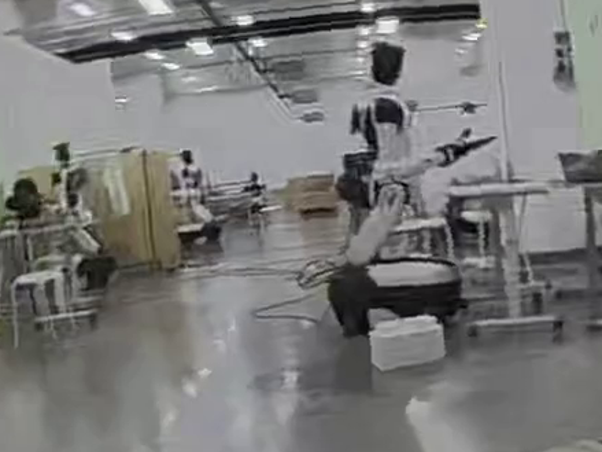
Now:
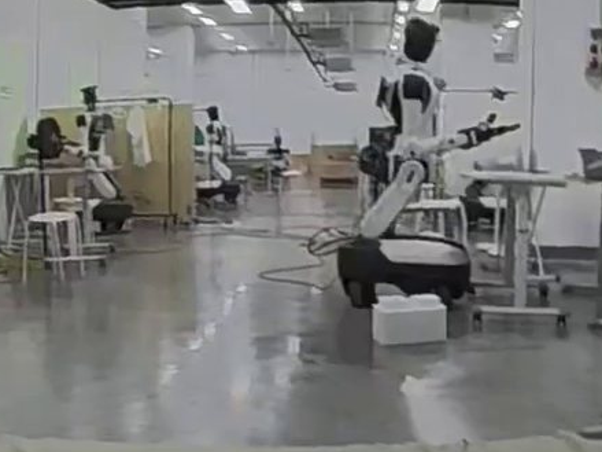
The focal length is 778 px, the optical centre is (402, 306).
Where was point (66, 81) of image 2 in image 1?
[37, 140]
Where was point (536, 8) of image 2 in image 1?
[498, 19]
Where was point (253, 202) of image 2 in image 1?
[235, 241]
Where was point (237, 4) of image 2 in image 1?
[199, 46]
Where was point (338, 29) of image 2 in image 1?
[301, 61]
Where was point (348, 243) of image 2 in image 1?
[337, 273]
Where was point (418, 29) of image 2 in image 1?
[384, 52]
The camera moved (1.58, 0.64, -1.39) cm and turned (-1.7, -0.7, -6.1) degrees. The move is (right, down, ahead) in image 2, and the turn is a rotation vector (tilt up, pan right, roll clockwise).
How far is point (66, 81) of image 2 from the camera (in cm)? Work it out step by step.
Same point in image 1: (37, 140)
Lens distortion: too large to triangulate
Depth by eye ≈ 669.7 cm
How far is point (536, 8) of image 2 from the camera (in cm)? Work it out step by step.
Same point in image 1: (498, 19)
Lens distortion: too large to triangulate
Depth by eye ≈ 562.6 cm
